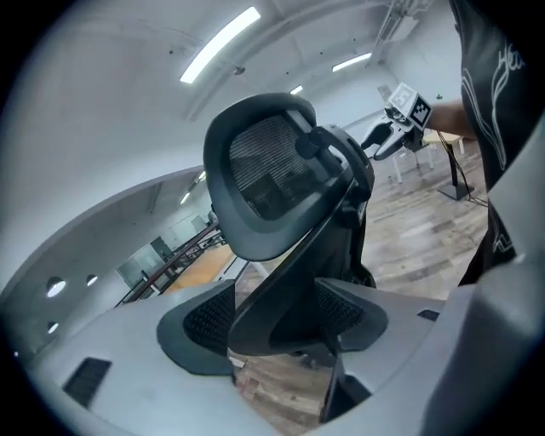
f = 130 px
The point at (344,147) or the point at (377,220): which one is farther away from the camera? the point at (377,220)
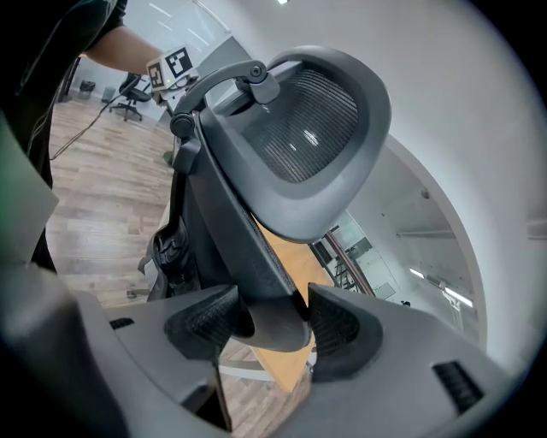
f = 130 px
The point at (259,205) or the point at (378,188): which one is farther away from the camera? the point at (378,188)
